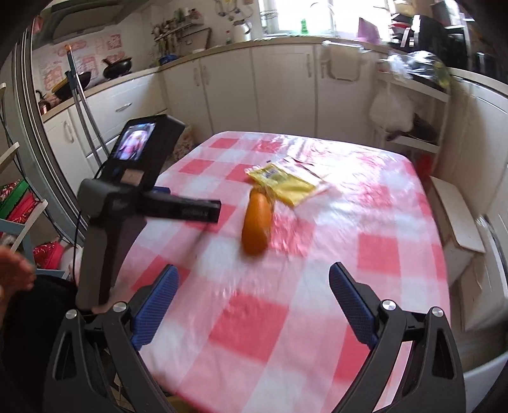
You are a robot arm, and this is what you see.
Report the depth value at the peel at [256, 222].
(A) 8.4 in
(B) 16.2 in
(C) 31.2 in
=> A
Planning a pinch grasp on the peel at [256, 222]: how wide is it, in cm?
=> 3.2 cm
